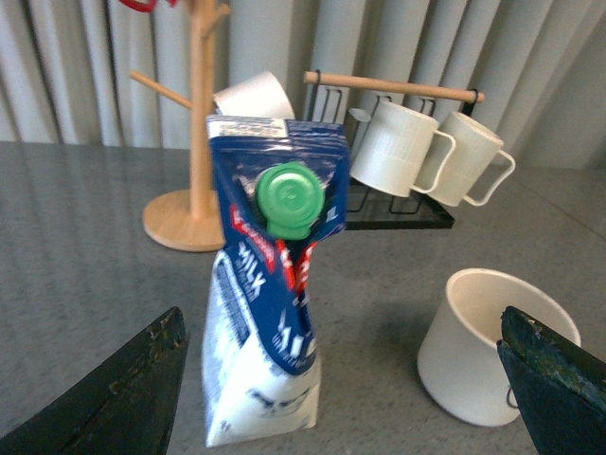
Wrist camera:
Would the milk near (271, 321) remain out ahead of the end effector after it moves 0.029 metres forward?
yes
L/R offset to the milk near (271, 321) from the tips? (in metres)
left by 0.024 metres
